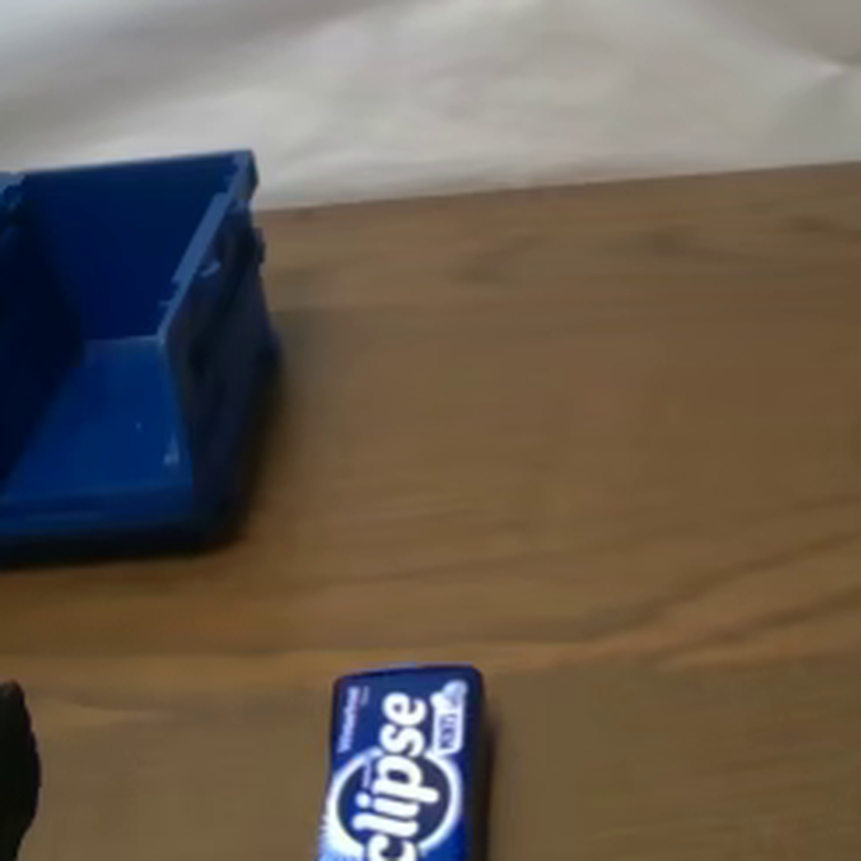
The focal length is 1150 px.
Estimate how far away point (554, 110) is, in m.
0.598
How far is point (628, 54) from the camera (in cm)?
58.7
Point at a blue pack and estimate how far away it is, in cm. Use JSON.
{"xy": [400, 810], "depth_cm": 25.2}
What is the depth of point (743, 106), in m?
0.608
